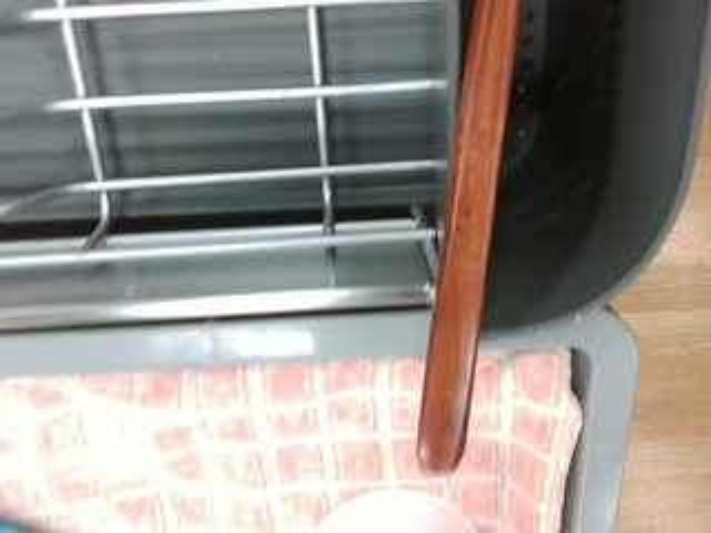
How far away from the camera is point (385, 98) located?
0.860 ft

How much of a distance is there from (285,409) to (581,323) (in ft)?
0.346

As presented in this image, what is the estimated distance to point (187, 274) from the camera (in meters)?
0.224

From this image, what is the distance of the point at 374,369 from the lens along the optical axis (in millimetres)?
235

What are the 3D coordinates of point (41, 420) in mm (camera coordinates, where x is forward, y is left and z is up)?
(245, 117, -56)

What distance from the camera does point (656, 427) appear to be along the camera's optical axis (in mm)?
379

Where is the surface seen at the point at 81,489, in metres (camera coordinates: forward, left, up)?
(0.261, 0.109, -0.086)

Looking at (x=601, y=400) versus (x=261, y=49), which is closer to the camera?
(x=601, y=400)

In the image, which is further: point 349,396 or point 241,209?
point 241,209

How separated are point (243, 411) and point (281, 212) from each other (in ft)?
0.267

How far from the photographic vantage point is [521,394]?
23.3 cm

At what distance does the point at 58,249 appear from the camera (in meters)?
0.241

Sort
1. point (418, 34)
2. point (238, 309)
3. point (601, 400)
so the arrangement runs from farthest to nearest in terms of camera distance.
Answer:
point (418, 34) → point (601, 400) → point (238, 309)

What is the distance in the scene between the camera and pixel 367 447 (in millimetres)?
257

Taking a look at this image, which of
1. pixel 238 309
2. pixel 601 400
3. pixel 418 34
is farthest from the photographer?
pixel 418 34

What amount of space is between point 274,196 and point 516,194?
0.096 m

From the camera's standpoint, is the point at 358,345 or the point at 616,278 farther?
the point at 358,345

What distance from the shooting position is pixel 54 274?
0.751 ft

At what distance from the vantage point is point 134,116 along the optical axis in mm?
263

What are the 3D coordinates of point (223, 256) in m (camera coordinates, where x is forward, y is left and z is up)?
(0.237, 0.050, 0.003)

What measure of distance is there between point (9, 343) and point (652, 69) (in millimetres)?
194

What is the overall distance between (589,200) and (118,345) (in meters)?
0.147

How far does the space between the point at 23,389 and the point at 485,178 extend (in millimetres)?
178
